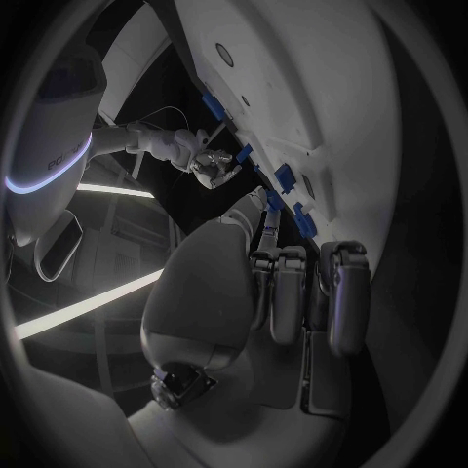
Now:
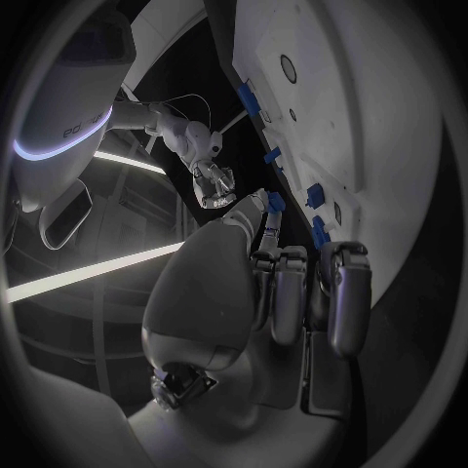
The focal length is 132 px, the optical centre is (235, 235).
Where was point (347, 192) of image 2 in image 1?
[310, 157]
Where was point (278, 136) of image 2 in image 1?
[247, 133]
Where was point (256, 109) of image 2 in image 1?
[222, 111]
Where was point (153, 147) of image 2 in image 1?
[139, 171]
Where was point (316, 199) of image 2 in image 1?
[286, 180]
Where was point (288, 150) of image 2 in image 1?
[258, 144]
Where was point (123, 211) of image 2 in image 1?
[116, 240]
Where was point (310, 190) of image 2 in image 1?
[277, 172]
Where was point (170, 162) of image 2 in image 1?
[156, 185]
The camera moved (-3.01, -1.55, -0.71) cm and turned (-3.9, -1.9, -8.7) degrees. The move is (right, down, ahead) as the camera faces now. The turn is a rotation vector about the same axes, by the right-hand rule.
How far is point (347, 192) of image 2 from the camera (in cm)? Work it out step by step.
Match in image 1: (310, 157)
Lens distortion: too large to triangulate
Depth ≈ 9.3 cm
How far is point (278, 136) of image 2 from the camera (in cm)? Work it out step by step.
Match in image 1: (247, 133)
Lens distortion: too large to triangulate
Depth ≈ 23.6 cm
